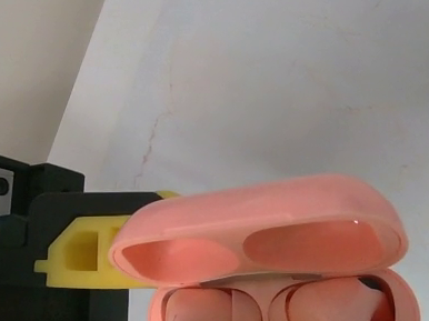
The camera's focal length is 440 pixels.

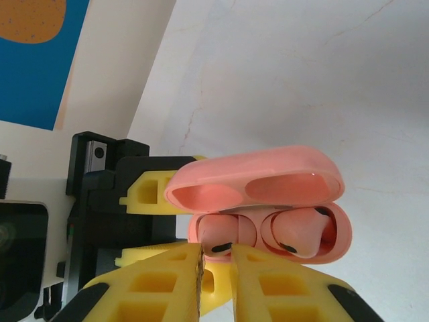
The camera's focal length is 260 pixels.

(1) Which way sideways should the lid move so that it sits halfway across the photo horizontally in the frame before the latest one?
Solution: left
